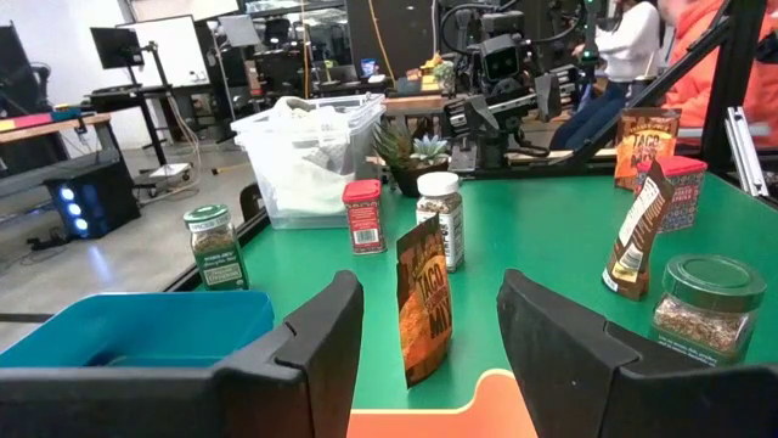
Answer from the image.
Operator: Figure out the three-component gripper-frame offset to the green-lidded jar seen at (703,321). No need to be exact.
Robot: 17 centimeters to the right / 8 centimeters down / 10 centimeters forward
Operator: How much farther forward along the gripper's axis is the red spice container seen at (362,190) than the fingertips? No need to be exact.
Robot: around 41 centimeters
Operator: Tell me the along-axis distance from the gripper's tips to the white-lidded spice jar seen at (439,183). No need to be exact.
Robot: around 32 centimeters
Operator: Where's the red spice container seen at (362,190) relative to the claw, left or right?
Robot: left
